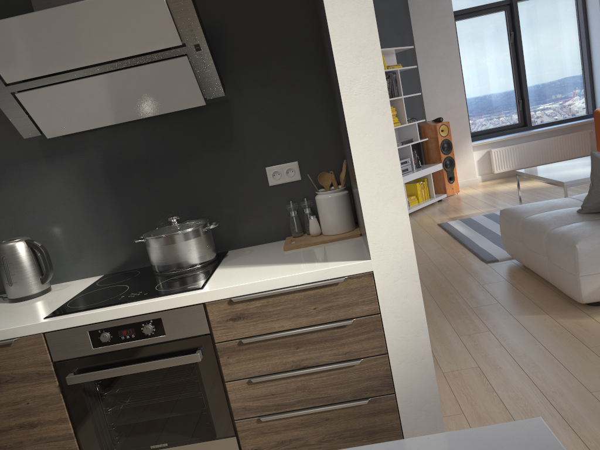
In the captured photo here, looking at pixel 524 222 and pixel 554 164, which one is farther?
pixel 554 164

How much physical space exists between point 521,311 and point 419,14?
534cm

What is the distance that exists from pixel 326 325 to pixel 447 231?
12.3 feet

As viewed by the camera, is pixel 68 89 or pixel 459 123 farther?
pixel 459 123

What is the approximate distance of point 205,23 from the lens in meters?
2.22

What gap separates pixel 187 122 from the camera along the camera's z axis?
7.54 ft

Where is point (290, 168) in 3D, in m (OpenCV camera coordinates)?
(-0.04, -0.25, 2.32)

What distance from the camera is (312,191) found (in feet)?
7.67

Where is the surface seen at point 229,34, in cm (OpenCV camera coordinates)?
(-30, -82, 222)

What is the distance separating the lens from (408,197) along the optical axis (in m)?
6.74

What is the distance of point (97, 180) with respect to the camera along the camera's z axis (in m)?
2.36

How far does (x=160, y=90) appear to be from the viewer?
2134 millimetres

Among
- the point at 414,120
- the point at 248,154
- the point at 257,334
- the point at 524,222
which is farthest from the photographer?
the point at 414,120

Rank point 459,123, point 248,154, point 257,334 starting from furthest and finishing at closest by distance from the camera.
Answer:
point 459,123 → point 248,154 → point 257,334

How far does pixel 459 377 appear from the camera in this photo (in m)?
2.55

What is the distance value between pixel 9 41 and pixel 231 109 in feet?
2.85

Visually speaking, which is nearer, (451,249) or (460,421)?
(460,421)

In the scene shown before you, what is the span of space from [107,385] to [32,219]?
958 millimetres

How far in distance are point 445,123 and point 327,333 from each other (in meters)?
5.74

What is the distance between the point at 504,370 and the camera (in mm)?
2518

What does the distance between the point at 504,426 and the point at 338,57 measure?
122cm

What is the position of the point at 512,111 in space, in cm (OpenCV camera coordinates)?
(321, -172, 786)

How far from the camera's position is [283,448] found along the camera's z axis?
6.30 feet
